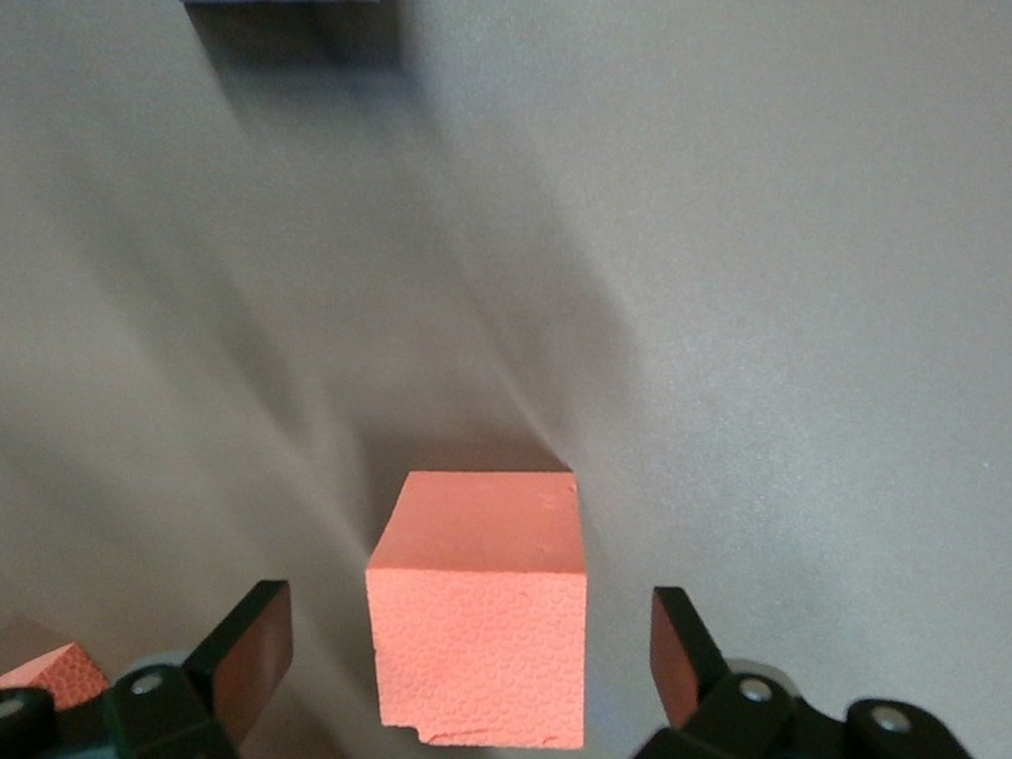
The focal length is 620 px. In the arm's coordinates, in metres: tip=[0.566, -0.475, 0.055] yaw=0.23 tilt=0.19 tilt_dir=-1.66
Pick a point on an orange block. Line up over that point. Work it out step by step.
Orange block: at (476, 576)
Where the gripper would land: (472, 617)
Gap right in the image: about 0.002 m
Gap up in the image: about 0.013 m
Image right, in the arm's axes = (cos(yaw), sin(yaw)) = (cos(0.23), sin(0.23)) = (0.974, 0.228)
Image up, in the arm's axes = (-sin(yaw), cos(yaw)) = (-0.228, 0.974)
Move = gap right * image right + gap up * image up = 0.002 * (0.974, 0.228) + 0.013 * (-0.228, 0.974) = (-0.001, 0.013) m
New position = tip + move = (0.566, -0.475) + (-0.001, 0.013) = (0.565, -0.462) m
Length of the move = sqrt((-0.001)^2 + 0.013^2) = 0.013 m
Lined up to begin with (within 0.02 m)? 0.013 < 0.02, so yes
